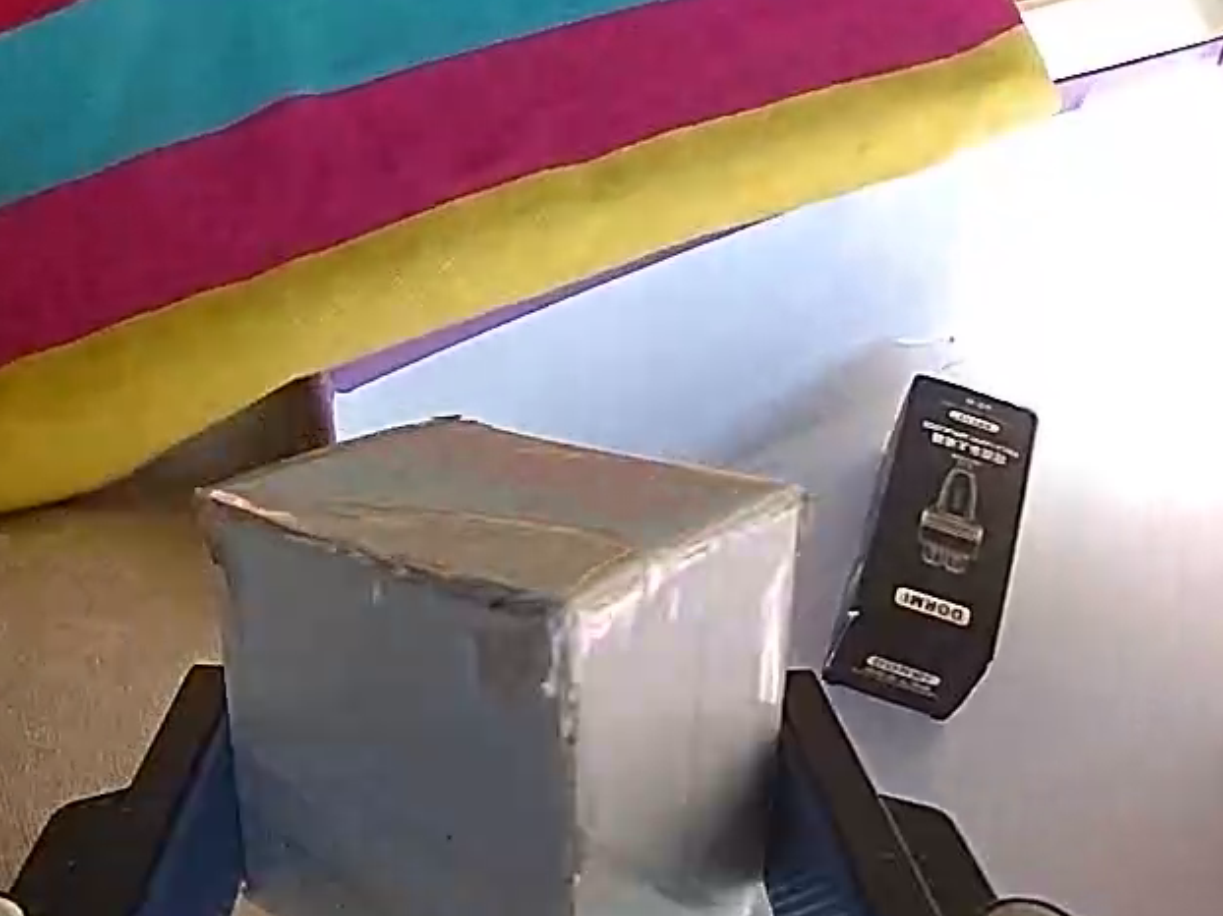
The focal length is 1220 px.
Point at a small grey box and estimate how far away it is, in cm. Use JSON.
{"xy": [500, 661], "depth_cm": 8.2}
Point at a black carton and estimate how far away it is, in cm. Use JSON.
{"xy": [927, 598], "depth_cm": 28.6}
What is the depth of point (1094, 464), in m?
0.35
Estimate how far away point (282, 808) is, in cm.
10.1
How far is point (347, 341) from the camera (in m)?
0.21
